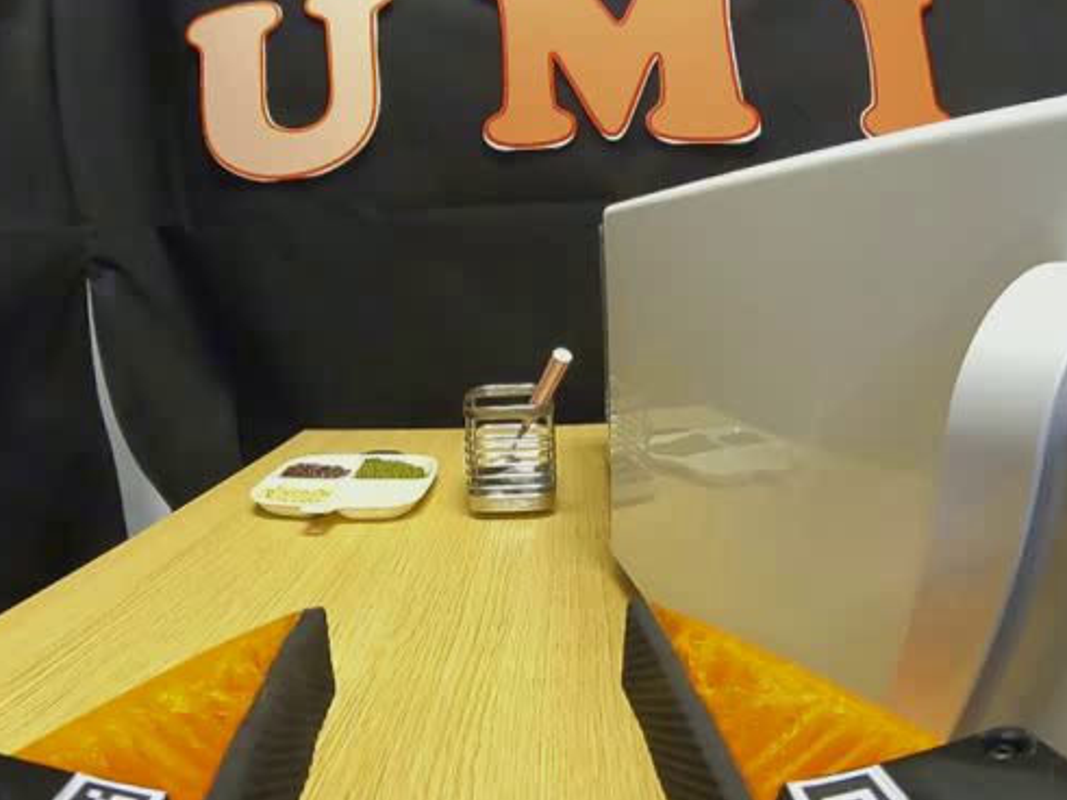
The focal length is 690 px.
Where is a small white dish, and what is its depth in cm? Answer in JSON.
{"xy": [346, 483], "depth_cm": 64.6}
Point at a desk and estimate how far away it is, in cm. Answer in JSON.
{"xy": [463, 618], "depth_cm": 39.6}
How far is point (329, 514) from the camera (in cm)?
59.9
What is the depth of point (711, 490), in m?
0.294
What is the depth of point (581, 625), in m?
0.376
